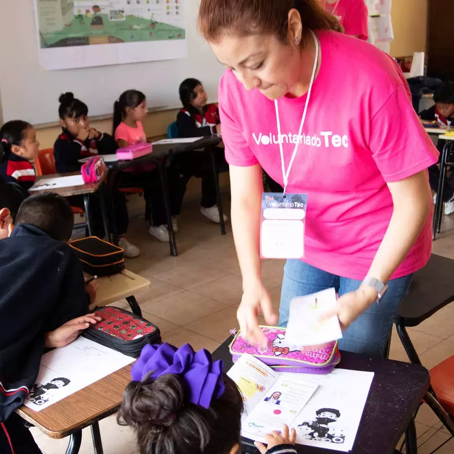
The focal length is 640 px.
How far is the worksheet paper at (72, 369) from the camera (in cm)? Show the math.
Endpoints: (24, 405), (123, 354)
True span ≈ 27.9 cm
Span in the image = √((123 − 24)² + (405 − 354)²) = 111 px
Depth = focal length × true span / span in the image = 640 × 27.9 / 111 = 160.9 cm
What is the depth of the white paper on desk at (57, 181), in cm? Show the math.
Endpoints: (32, 186), (84, 182)
True span ≈ 29.1 cm
Span in the image = √((84 − 32)² + (186 − 182)²) = 52 px
Depth = focal length × true span / span in the image = 640 × 29.1 / 52 = 358.2 cm
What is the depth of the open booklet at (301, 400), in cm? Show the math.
Endpoints: (226, 374), (368, 394)
True span ≈ 29.7 cm
Span in the image = √((368 − 226)² + (394 − 374)²) = 143 px
Depth = focal length × true span / span in the image = 640 × 29.7 / 143 = 132.9 cm
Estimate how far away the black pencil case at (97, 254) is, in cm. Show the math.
Endpoints: (73, 248), (122, 249)
True span ≈ 18.2 cm
Span in the image = √((122 − 73)² + (249 − 248)²) = 49 px
Depth = focal length × true span / span in the image = 640 × 18.2 / 49 = 237.7 cm
